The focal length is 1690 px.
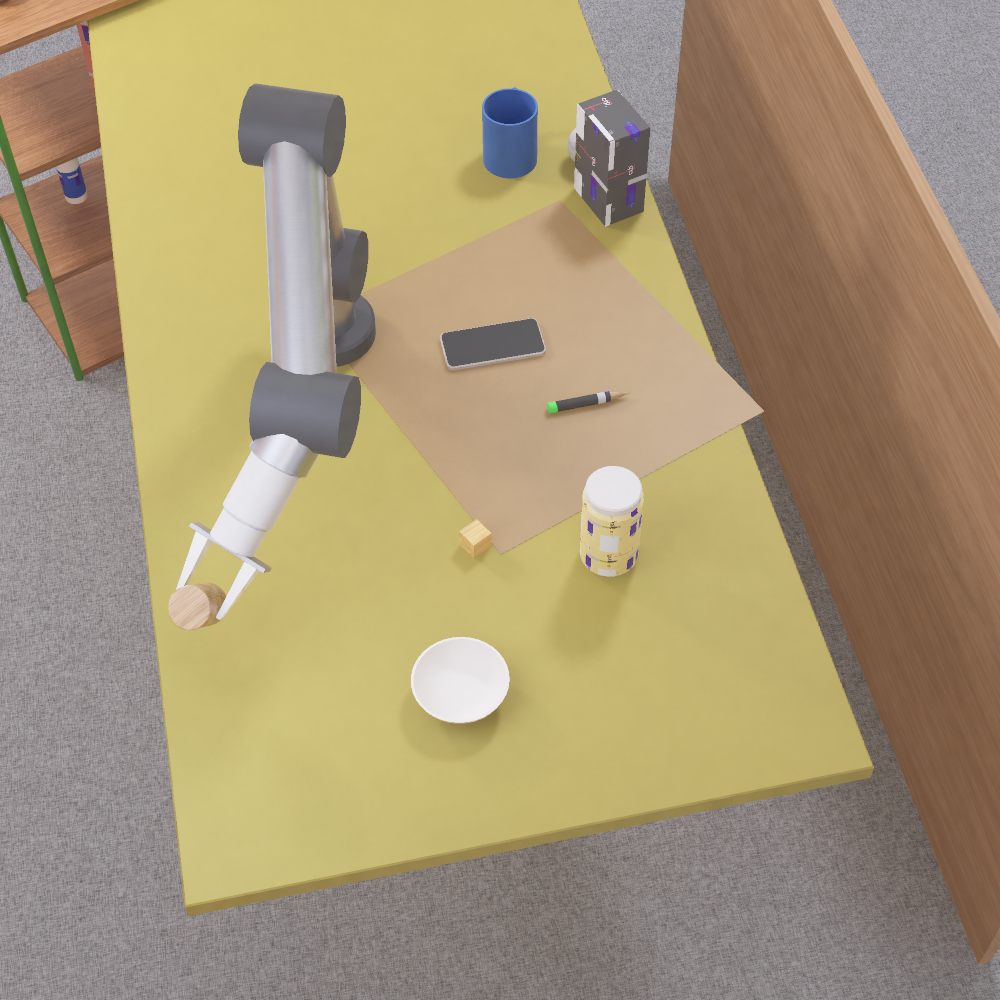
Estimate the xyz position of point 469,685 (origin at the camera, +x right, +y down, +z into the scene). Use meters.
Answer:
(-0.037, 0.226, 2.062)

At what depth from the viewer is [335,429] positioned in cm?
192.2

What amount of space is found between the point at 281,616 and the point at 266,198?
1.702 ft

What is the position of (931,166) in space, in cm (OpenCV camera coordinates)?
(95.1, -73.5, 372.3)

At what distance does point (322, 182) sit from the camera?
79.65 inches

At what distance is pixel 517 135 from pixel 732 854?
3.942 ft

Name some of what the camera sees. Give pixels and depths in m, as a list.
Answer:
- box (611, 157): 2.424 m
- cylinder (196, 605): 1.977 m

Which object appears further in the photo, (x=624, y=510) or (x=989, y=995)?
(x=989, y=995)

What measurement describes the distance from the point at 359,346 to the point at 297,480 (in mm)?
429

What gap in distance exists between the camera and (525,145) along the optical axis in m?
2.55

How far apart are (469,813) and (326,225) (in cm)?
71.5

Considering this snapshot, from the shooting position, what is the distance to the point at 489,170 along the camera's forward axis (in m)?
2.60

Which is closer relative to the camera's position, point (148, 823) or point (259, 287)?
point (259, 287)

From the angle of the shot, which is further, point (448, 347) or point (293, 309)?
point (448, 347)

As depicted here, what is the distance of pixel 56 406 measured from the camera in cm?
333.7

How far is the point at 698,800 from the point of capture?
1.97 m

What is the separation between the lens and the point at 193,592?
6.488 ft

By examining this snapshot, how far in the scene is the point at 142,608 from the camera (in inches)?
120.23
